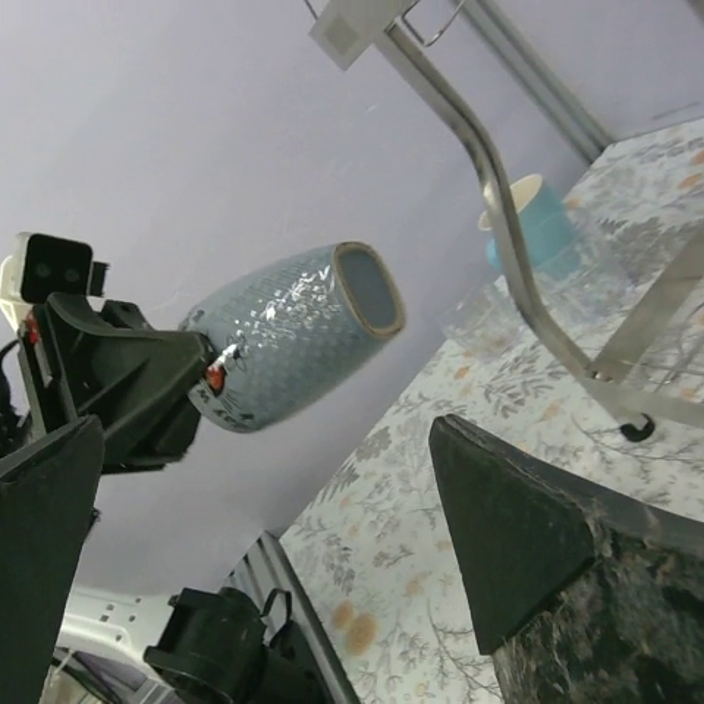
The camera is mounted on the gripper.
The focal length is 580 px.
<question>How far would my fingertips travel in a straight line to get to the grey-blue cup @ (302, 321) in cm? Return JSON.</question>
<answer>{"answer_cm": 8.1}</answer>
